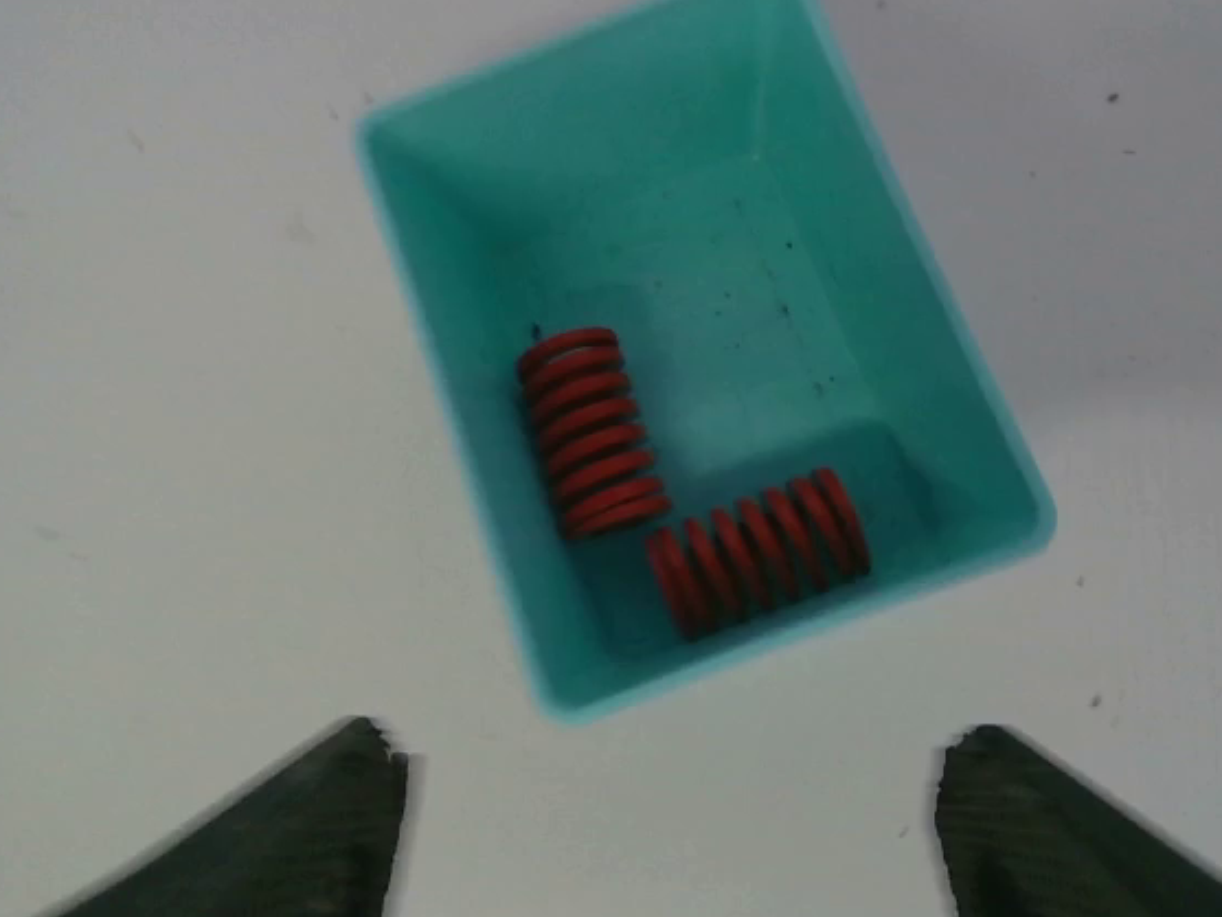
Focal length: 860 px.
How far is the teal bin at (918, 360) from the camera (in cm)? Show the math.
Real span ≈ 10.6 cm
Opposite edges: (454, 416), (924, 244)
Span in pixels = √((924 − 454)² + (416 − 244)²) = 500 px
Distance = focal length × real span ÷ span in pixels = 860 × 10.6 ÷ 500 = 18.2 cm
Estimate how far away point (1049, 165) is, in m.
0.252
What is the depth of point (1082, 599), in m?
0.232
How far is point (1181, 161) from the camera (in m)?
0.249
